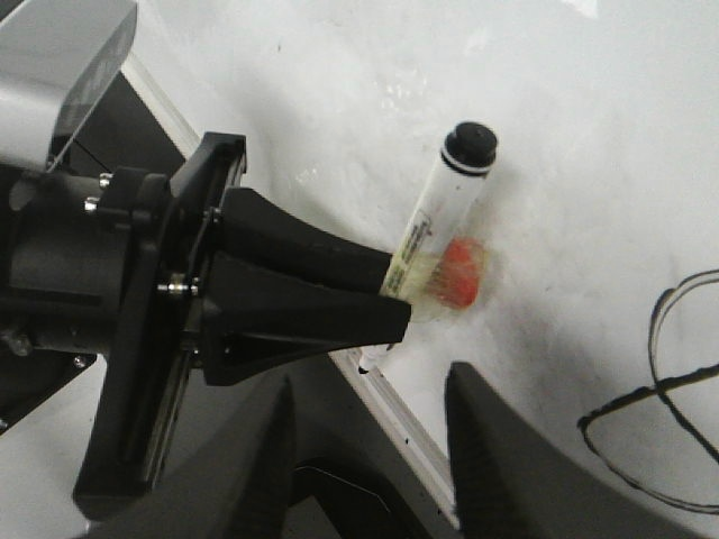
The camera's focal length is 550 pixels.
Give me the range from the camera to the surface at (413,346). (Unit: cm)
25.5 centimeters.
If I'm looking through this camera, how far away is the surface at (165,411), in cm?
17.4 centimeters.
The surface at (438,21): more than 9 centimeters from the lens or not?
Yep.
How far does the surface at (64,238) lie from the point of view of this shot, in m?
0.172 meters.
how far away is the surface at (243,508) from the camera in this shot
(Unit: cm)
7.8 centimeters.
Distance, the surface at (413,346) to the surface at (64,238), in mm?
150 millimeters.
